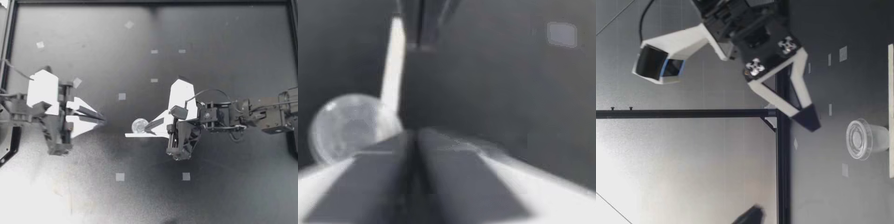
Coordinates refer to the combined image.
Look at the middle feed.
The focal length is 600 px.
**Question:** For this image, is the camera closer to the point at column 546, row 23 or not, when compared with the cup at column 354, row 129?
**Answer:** no

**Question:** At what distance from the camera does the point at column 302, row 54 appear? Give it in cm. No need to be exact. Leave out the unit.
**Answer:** 34

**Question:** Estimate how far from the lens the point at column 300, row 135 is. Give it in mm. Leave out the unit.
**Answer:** 318

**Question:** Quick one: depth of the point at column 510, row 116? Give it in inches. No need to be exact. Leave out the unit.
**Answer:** 14

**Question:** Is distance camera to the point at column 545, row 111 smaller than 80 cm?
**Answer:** yes

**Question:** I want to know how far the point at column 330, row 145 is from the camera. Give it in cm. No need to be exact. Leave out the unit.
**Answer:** 29

